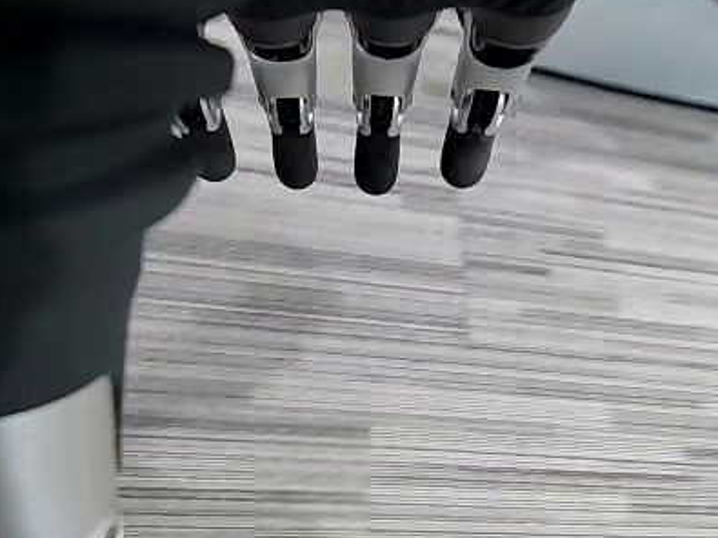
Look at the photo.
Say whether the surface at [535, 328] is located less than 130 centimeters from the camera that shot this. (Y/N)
Y
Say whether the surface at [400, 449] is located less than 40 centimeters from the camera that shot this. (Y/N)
N
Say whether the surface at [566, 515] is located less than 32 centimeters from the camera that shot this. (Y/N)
N
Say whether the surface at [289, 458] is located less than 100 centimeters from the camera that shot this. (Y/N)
Y
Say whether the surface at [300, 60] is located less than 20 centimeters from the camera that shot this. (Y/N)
Y
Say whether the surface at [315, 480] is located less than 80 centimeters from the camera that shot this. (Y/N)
Y
